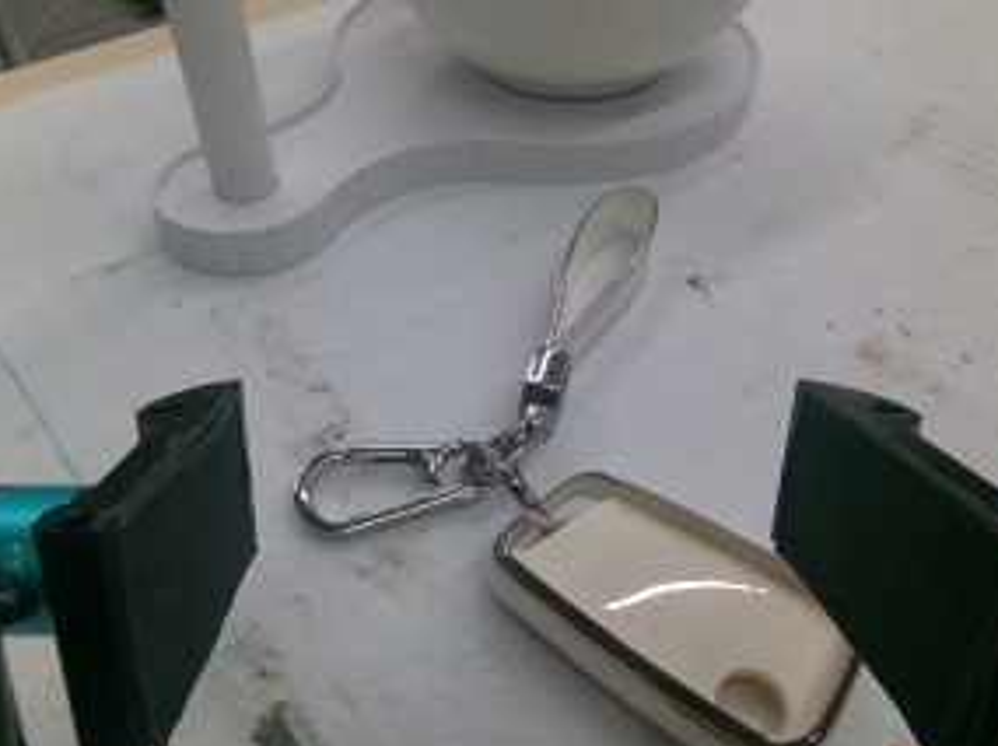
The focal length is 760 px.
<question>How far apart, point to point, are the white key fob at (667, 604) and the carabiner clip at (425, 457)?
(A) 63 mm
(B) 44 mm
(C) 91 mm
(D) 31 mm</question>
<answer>A</answer>
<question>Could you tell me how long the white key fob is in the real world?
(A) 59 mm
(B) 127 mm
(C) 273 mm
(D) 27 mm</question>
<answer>A</answer>
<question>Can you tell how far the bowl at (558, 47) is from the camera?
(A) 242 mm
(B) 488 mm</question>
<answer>A</answer>
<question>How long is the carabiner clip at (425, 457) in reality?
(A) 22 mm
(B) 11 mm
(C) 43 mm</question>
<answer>C</answer>
